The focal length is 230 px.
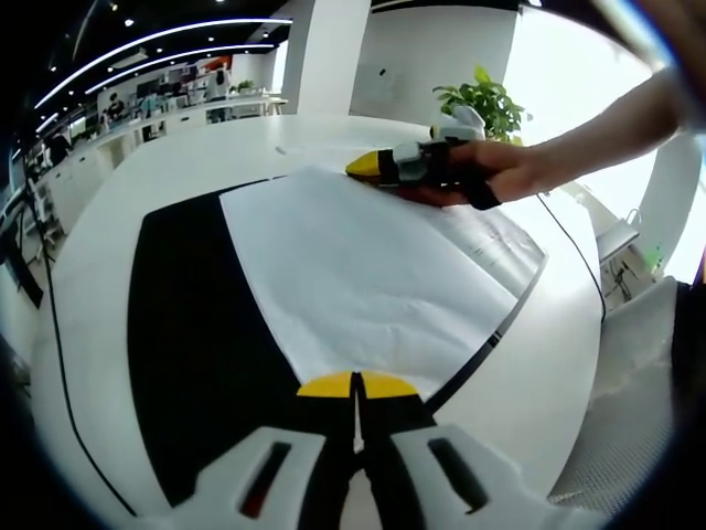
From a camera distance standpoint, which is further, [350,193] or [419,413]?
[350,193]

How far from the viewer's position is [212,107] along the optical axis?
4.825 feet

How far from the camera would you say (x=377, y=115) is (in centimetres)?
284.5

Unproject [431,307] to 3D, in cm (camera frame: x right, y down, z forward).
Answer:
(5.6, 3.1, 16.4)

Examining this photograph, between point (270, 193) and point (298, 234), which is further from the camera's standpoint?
point (270, 193)

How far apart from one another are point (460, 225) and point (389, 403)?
0.772 feet

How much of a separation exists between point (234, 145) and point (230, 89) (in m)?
4.426

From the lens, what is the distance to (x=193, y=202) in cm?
23.1

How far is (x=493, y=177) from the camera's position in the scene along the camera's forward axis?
215mm

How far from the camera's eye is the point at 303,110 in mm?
2263

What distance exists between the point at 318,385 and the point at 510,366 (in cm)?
14.4

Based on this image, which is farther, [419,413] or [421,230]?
[421,230]

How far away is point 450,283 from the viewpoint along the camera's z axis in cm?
18.4

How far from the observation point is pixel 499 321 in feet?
0.527

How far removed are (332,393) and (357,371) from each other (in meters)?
0.043

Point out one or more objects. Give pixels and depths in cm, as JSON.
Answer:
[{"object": "potted plant", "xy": [485, 105], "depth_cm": 58.4}, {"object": "blank page", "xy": [364, 277], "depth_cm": 17.8}]

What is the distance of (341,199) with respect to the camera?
262mm

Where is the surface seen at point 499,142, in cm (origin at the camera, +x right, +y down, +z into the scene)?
(16.0, -13.7, 19.8)
